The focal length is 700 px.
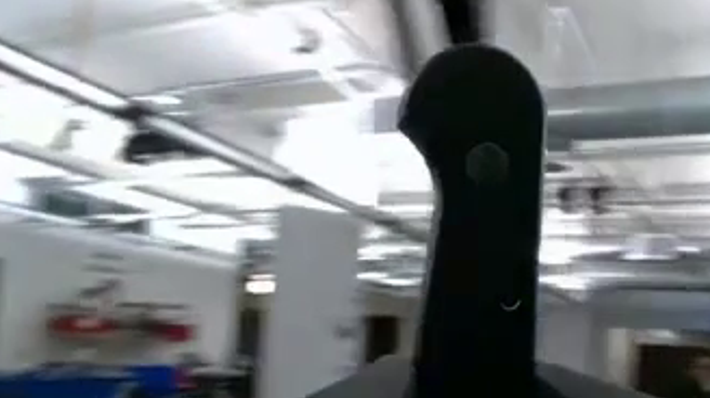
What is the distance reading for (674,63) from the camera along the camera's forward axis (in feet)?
11.14

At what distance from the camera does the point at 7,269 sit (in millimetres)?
5098

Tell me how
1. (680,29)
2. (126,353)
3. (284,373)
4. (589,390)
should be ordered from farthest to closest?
(126,353) → (284,373) → (680,29) → (589,390)

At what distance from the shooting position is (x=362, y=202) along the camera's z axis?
14.974ft

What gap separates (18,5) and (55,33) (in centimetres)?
23.4

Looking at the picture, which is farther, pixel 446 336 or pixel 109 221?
pixel 109 221

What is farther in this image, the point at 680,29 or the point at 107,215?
the point at 107,215

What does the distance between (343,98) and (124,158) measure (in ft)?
5.75

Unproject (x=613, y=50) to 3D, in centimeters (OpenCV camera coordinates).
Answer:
(124.3, -70.7, 335.3)

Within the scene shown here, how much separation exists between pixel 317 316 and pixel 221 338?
3.553ft

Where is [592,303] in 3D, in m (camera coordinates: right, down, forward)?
(1.701, 0.750, 4.866)

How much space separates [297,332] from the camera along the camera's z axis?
4598 millimetres

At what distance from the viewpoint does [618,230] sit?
4881 millimetres

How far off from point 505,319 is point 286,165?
4377 mm

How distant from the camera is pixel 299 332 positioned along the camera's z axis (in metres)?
4.60

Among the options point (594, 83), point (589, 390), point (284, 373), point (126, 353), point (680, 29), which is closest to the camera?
point (589, 390)

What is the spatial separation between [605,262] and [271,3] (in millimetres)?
2980

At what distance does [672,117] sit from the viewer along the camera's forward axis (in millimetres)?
3262

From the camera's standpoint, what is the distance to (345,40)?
353.2cm

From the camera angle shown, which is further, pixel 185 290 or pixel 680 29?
pixel 185 290

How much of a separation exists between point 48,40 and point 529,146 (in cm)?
407.1

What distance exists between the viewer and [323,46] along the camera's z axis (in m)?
3.61

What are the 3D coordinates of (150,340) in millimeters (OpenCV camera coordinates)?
(-1504, 1056, 5235)
